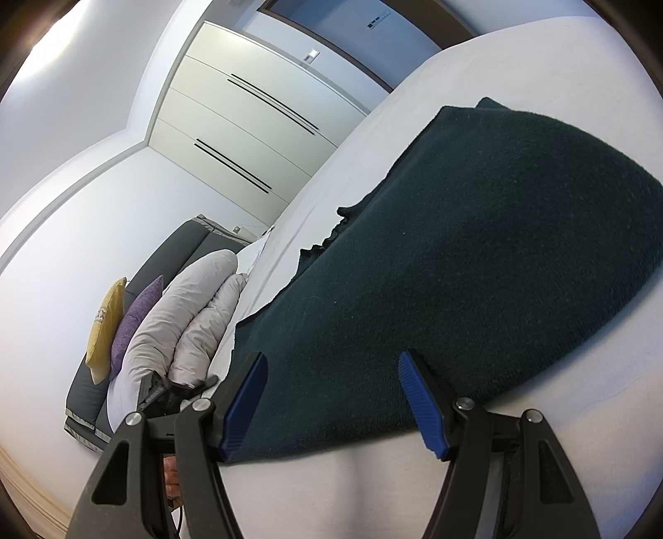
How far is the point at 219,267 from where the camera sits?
3.380ft

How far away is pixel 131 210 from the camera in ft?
5.726

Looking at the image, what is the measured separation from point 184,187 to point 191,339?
7.306 feet

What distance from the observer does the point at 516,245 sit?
0.096m

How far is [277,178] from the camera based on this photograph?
238.5 centimetres

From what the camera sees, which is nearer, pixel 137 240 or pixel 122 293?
pixel 122 293

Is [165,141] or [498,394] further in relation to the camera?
[165,141]

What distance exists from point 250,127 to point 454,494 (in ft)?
8.712

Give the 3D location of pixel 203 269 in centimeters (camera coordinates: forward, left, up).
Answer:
(96.9, 52.8, 7.7)

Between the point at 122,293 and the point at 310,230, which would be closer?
the point at 310,230

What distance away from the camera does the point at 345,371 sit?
0.520 feet

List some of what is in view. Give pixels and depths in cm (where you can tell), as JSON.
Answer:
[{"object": "dark sofa", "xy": [174, 253], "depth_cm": 163.6}, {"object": "white bed", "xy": [615, 442]}]

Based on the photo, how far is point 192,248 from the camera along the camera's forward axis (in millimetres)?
1769

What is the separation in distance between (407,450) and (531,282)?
3.62 inches

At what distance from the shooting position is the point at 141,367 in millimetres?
574

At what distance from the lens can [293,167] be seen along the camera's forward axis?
2.292 m

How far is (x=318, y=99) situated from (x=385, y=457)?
2435 mm

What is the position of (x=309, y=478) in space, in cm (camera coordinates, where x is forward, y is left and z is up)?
(13.3, 1.4, -12.2)
